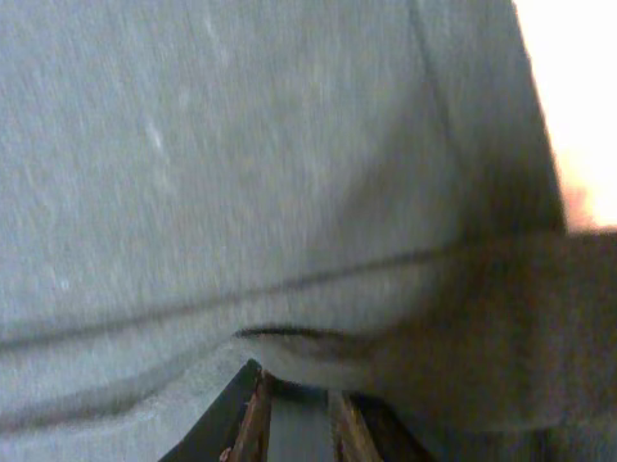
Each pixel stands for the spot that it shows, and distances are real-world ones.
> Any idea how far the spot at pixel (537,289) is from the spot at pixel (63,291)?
about 5 in
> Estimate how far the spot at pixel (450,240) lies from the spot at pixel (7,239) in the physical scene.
about 5 in
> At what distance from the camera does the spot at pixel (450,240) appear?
about 4 in
